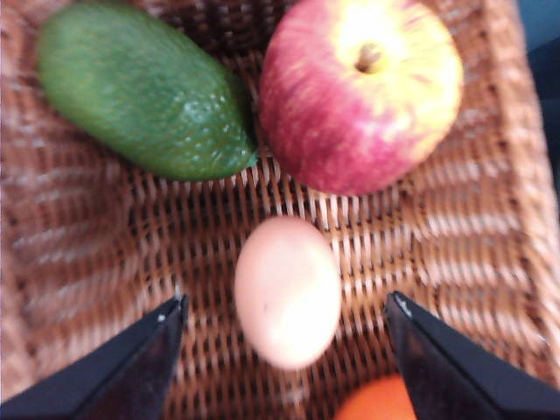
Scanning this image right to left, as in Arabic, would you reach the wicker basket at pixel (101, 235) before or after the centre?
After

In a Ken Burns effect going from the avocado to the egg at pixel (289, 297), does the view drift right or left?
Right

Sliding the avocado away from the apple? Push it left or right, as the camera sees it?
Left

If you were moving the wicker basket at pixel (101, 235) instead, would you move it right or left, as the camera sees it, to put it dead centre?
Right

